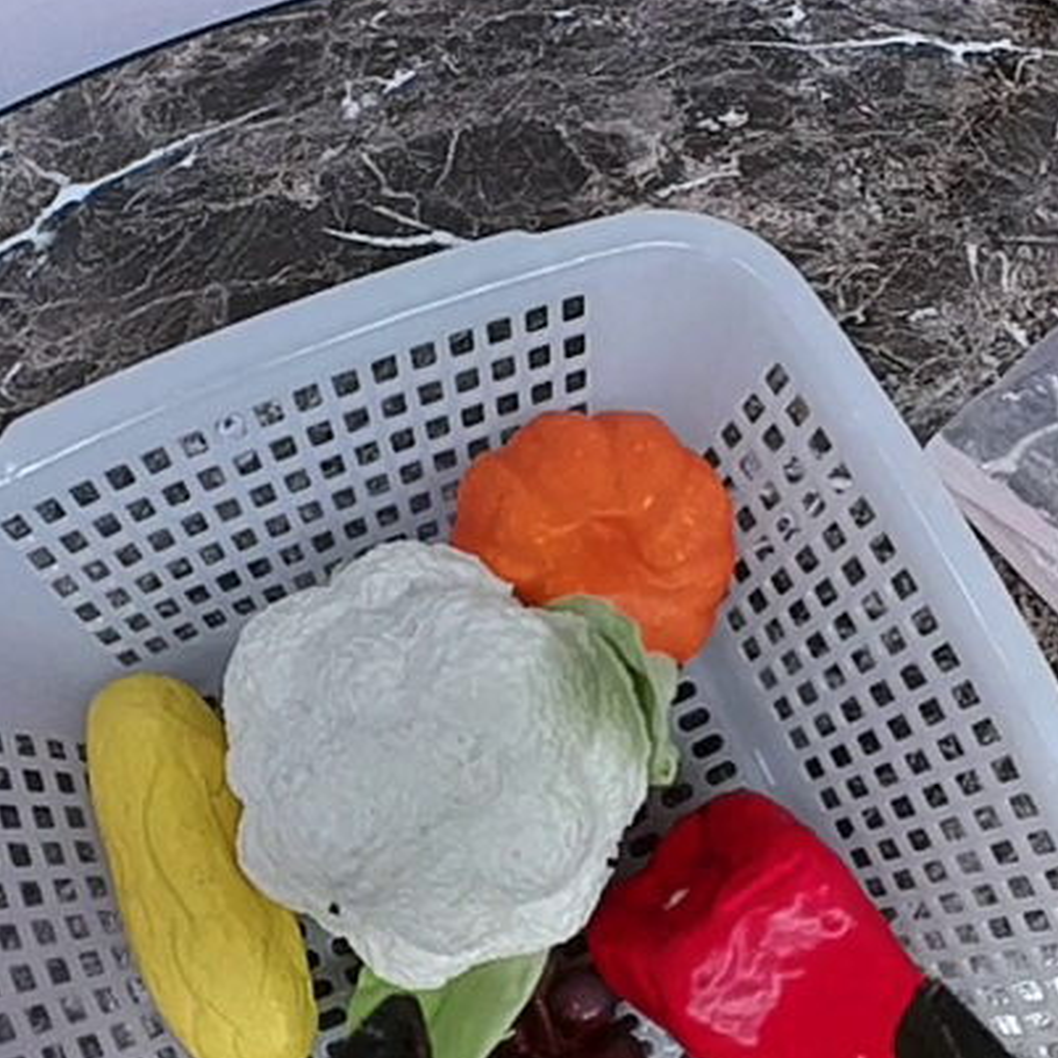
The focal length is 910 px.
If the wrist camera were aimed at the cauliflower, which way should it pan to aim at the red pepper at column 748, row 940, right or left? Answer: Right.
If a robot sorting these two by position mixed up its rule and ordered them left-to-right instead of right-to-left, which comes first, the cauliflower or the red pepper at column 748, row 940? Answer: The cauliflower.
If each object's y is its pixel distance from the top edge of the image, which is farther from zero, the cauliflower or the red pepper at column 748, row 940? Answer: The red pepper.
